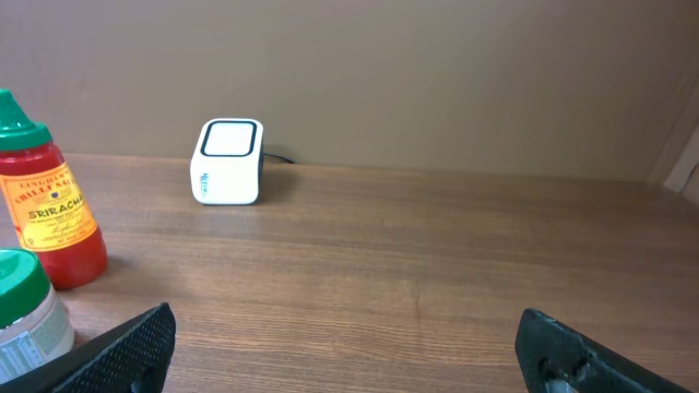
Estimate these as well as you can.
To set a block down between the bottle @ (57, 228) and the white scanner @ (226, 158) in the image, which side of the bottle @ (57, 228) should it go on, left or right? Right
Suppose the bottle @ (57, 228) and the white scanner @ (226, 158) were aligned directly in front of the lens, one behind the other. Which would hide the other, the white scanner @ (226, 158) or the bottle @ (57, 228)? The bottle
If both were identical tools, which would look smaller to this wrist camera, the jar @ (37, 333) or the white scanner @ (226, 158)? The white scanner
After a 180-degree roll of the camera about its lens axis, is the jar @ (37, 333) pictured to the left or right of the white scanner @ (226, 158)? Right
